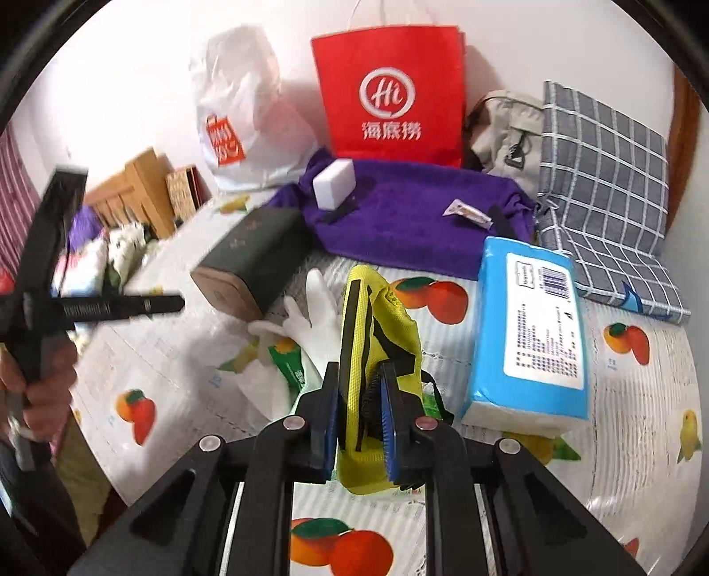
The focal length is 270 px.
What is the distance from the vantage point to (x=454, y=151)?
364 mm

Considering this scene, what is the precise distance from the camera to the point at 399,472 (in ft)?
0.206

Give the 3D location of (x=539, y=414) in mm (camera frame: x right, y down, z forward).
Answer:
(107, 68, 128)

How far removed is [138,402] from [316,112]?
1.959 ft

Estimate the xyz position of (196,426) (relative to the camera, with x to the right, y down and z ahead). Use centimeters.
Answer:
(-14.9, 11.3, 19.6)

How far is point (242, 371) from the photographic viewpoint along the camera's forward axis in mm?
230

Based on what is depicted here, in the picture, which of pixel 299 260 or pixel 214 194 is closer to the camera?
pixel 299 260

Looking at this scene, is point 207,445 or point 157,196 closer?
point 207,445

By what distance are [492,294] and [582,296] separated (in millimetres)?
156

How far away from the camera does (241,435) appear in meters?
0.191

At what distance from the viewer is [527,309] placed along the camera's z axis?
0.561 ft

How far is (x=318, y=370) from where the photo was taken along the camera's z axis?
0.654ft

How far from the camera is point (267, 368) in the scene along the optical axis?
0.707 feet

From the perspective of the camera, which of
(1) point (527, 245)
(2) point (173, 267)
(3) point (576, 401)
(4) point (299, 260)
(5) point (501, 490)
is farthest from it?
(2) point (173, 267)

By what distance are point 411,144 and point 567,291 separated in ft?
1.071

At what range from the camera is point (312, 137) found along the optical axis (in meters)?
0.430

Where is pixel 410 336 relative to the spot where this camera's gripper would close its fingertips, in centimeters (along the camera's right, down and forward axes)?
(2.5, -1.8, 1.2)

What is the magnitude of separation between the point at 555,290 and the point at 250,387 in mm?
260

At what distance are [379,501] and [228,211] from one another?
1.598ft

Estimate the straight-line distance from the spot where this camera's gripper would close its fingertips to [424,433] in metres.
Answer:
0.060

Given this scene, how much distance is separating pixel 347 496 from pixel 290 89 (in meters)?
0.677

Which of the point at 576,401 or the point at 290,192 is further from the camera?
the point at 290,192

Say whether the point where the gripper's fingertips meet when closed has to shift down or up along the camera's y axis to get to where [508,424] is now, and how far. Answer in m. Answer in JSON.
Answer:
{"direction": "down", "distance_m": 0.047}

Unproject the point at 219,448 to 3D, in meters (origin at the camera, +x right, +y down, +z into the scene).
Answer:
(-0.040, 0.042, 0.062)

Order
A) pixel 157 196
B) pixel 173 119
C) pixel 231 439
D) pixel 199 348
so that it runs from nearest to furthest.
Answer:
1. pixel 231 439
2. pixel 199 348
3. pixel 173 119
4. pixel 157 196

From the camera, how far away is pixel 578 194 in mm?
262

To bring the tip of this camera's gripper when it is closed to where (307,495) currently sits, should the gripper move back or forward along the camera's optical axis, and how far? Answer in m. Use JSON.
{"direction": "forward", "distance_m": 0.029}
